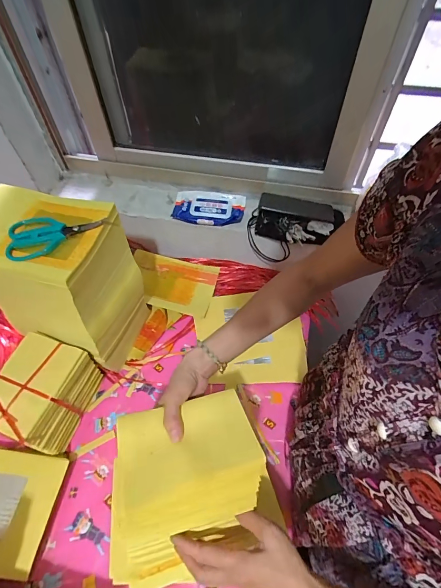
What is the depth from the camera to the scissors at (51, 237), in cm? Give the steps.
Opposite edges: (9, 241), (105, 222)
Real span across the line of sight ≈ 15.6 cm
Span in the image = √((105 - 9)² + (241 - 222)²) = 98 px
Focal length ≈ 310 px
Depth = focal length · real span / span in the image = 310 · 15.6 / 98 = 49.3 cm
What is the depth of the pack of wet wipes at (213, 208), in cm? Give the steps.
Opposite edges: (174, 205), (244, 212)
Real span across the line of sight ≈ 17.3 cm
Span in the image = √((244 - 174)² + (212 - 205)²) = 70 px
Depth = focal length · real span / span in the image = 310 · 17.3 / 70 = 76.6 cm
